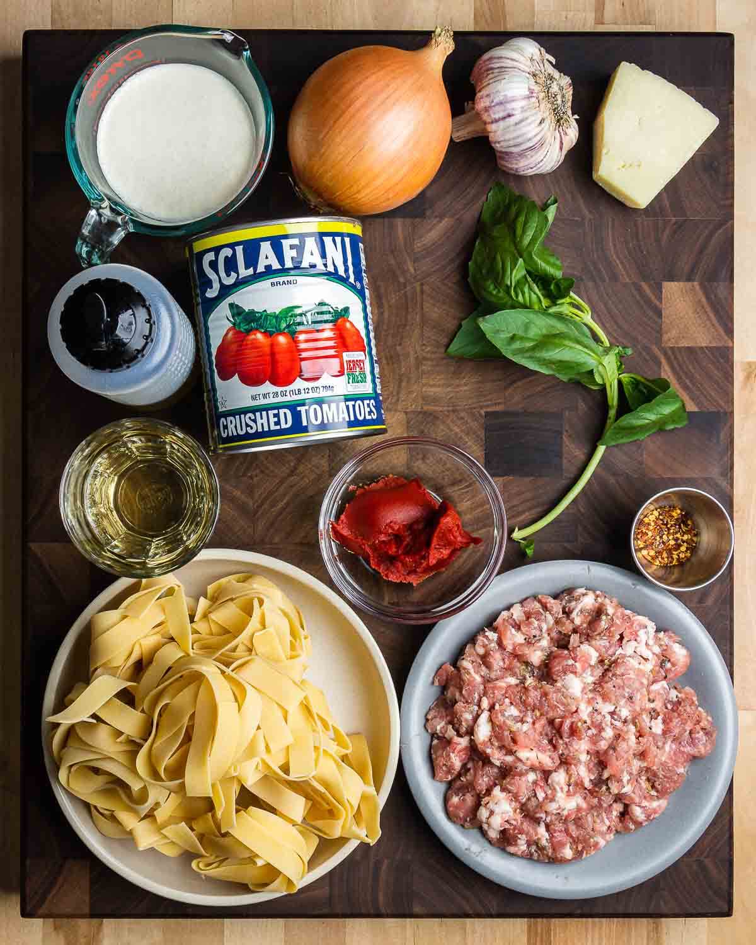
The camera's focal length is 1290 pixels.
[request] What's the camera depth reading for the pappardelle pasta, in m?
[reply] 0.706 m
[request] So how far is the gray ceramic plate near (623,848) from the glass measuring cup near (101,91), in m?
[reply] 0.542 m
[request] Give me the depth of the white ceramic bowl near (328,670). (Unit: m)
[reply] 0.778 m
